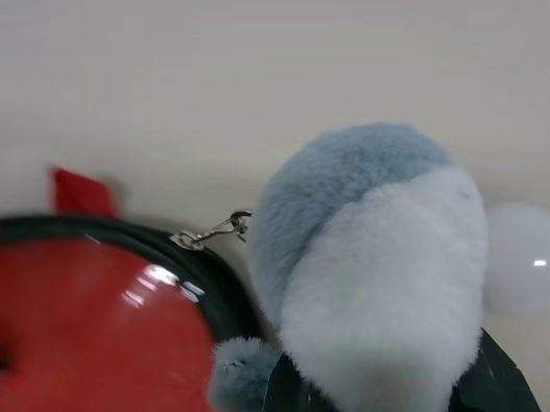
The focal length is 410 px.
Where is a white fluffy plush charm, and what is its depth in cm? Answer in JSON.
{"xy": [367, 240], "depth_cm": 6.2}
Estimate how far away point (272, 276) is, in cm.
7.2
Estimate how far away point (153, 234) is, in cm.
15.6
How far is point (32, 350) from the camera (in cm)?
15.7
